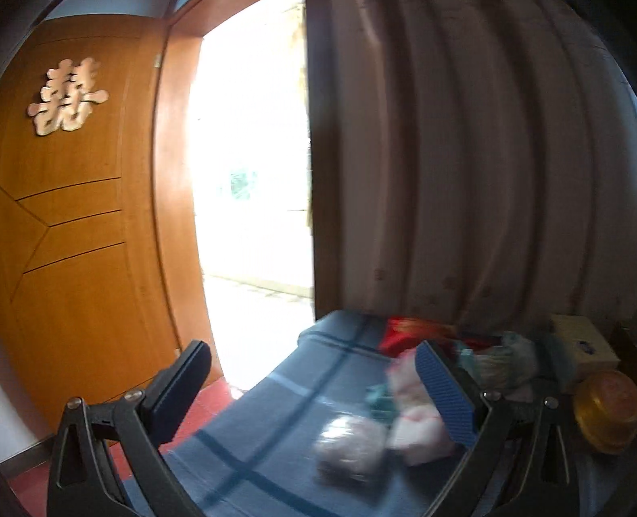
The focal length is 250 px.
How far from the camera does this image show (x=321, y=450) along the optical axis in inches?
5.50

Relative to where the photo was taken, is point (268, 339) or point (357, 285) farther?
point (268, 339)

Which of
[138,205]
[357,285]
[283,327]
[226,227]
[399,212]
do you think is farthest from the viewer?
[226,227]

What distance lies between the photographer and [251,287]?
2721mm

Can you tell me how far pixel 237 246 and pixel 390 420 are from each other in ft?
9.547

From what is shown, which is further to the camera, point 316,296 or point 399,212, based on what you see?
point 316,296

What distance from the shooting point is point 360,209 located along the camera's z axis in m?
0.384

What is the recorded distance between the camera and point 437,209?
281mm

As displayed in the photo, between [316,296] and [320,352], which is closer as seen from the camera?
[320,352]

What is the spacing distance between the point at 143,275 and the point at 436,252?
3.194 feet

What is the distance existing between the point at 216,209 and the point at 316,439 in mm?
3218

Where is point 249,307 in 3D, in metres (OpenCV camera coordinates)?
(-0.642, 0.457, 2.215)

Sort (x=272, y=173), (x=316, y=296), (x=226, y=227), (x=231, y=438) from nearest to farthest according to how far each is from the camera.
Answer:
(x=231, y=438)
(x=316, y=296)
(x=272, y=173)
(x=226, y=227)

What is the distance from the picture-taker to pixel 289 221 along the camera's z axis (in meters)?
2.497

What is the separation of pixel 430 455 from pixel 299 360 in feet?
0.612

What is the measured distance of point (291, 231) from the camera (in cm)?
250.2

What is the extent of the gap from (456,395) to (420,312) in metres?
0.293

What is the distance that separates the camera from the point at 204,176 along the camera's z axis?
9.814 ft

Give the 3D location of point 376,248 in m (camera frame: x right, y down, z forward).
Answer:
(0.080, -0.014, 0.336)

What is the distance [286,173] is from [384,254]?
2.326 m

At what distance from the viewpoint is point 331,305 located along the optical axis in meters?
0.455

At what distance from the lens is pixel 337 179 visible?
39.8cm

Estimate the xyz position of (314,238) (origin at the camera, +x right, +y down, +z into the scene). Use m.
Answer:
(-0.008, -0.036, 0.444)
